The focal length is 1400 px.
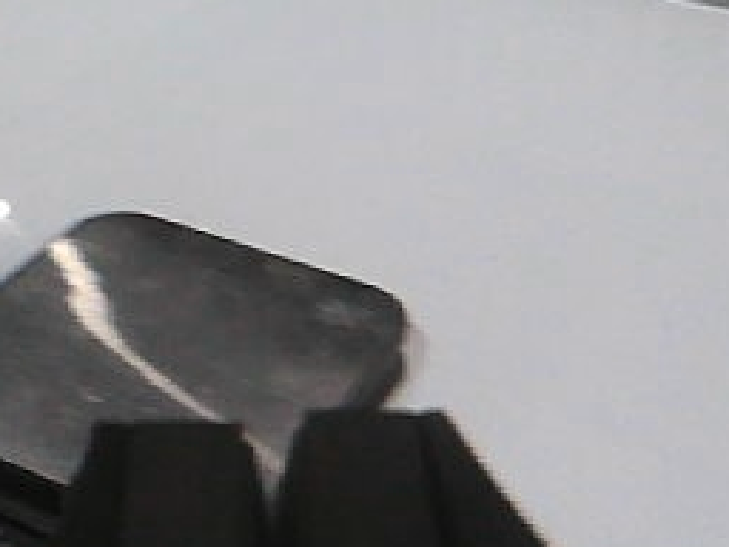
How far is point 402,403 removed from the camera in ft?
1.670

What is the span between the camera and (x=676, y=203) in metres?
0.648

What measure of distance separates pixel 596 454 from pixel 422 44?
34.6 centimetres

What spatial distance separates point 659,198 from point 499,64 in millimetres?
151

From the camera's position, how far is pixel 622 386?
0.529 m

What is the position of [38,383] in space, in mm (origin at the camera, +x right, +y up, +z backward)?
(-103, -35, -441)

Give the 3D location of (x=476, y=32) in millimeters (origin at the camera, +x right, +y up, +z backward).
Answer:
(65, 138, -803)

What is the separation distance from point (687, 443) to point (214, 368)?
16.9 cm

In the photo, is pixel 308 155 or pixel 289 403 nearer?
pixel 289 403

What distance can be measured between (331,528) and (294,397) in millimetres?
349

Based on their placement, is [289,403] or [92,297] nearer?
[289,403]

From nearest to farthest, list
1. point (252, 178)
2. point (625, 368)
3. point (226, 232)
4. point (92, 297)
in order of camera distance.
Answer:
point (92, 297) < point (625, 368) < point (226, 232) < point (252, 178)

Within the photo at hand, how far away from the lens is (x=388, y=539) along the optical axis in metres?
0.099

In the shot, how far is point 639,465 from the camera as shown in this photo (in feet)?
1.616

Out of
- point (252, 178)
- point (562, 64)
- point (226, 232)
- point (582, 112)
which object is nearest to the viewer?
point (226, 232)

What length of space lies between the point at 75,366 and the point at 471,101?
0.335 m

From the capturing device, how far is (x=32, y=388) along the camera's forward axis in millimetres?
438

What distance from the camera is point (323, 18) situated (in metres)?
0.804

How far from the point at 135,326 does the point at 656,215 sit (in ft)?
0.888

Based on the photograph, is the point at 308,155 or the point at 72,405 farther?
the point at 308,155

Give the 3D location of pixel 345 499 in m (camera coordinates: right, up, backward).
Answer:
(-0.001, -0.016, -0.102)

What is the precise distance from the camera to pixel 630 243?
24.25 inches

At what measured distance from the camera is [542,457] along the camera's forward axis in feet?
1.614
